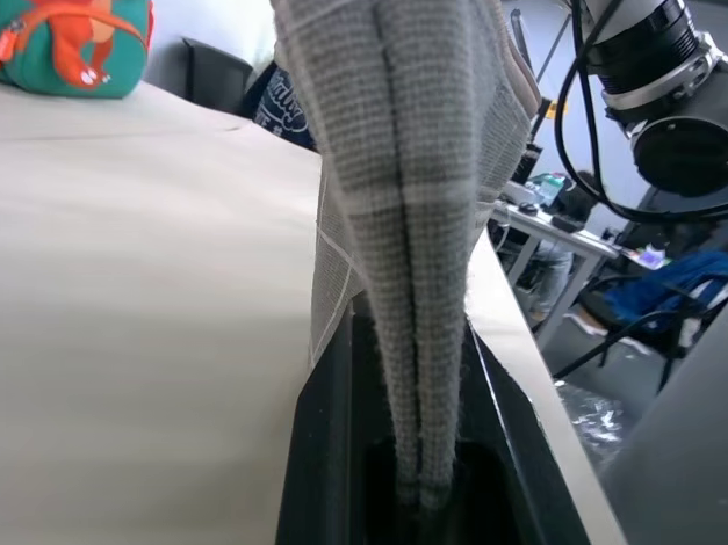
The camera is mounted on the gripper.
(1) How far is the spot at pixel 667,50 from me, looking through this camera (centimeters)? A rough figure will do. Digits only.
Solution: 28
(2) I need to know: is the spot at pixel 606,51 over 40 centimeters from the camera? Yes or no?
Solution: No
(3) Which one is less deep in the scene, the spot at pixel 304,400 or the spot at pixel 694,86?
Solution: spot at pixel 304,400
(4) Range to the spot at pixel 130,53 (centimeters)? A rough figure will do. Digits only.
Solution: 48
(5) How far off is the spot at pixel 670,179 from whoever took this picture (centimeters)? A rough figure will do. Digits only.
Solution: 31
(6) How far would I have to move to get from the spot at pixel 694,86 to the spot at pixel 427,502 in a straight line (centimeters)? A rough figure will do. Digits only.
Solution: 35
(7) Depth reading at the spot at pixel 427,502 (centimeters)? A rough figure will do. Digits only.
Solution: 6
